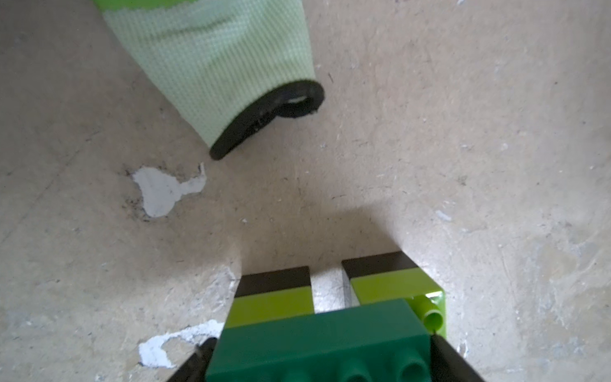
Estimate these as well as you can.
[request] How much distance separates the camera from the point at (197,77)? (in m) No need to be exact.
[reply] Depth: 0.10 m.
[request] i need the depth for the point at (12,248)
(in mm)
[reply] Somewhere near 126 mm.
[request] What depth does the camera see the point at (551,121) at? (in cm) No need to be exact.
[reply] Estimated at 13 cm.
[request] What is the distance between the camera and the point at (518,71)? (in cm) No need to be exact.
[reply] It's about 13 cm away.
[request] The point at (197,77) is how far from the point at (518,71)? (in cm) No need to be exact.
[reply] roughly 14 cm
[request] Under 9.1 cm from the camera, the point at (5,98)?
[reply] No.
